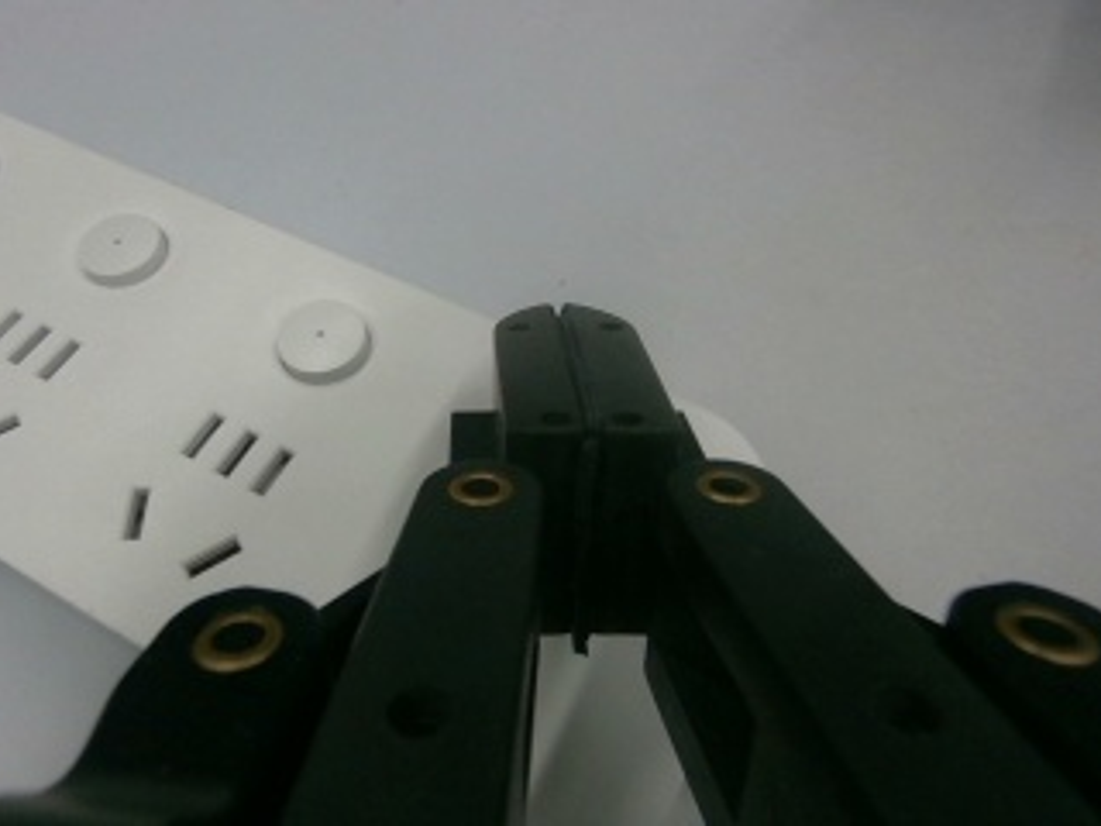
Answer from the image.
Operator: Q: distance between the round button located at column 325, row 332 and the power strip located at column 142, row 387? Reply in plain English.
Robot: Measured point to point, the round button located at column 325, row 332 and the power strip located at column 142, row 387 are 29 millimetres apart.
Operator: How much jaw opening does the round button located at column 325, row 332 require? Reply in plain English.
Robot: To fit around the round button located at column 325, row 332, the fingers should spread 14 millimetres.
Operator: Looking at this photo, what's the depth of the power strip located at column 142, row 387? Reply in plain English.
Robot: The range from the camera to the power strip located at column 142, row 387 is 115 millimetres.
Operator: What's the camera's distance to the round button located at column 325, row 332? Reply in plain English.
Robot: Along the camera's viewing axis, the round button located at column 325, row 332 is 118 millimetres out.
